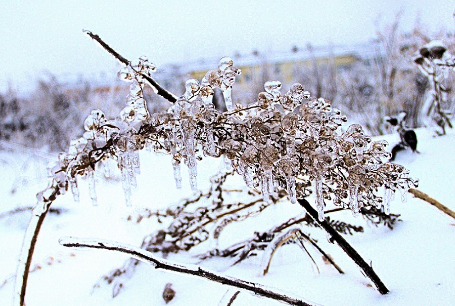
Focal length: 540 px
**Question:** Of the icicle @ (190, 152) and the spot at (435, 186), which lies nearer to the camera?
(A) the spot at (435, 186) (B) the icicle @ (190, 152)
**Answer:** (B)

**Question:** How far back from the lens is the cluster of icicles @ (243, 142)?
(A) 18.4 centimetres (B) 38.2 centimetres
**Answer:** (B)

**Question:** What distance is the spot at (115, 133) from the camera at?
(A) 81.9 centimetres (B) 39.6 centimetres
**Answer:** (B)

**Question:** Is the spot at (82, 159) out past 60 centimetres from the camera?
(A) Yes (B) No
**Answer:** (B)

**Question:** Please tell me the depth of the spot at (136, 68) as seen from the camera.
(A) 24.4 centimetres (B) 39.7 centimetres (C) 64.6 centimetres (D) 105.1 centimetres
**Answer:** (B)

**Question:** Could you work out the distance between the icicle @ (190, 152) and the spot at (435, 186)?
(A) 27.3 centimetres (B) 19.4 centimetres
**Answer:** (A)

